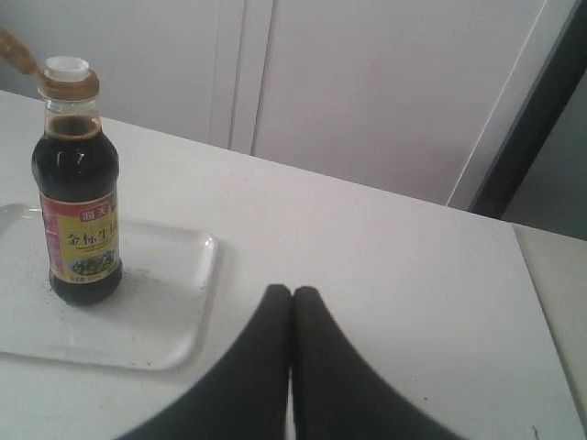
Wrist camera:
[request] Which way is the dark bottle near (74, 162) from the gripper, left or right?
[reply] left
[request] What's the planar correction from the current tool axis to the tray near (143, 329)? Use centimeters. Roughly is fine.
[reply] left 14 centimeters, then down 20 centimeters
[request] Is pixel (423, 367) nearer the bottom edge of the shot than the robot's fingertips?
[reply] yes
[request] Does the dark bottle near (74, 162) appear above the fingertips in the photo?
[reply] yes
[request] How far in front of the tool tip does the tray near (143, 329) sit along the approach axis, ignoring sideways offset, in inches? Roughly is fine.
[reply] 11 inches
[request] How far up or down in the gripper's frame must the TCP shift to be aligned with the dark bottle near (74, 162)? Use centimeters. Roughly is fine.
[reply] down 3 centimeters
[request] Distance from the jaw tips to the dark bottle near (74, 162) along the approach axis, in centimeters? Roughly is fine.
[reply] 25 centimeters
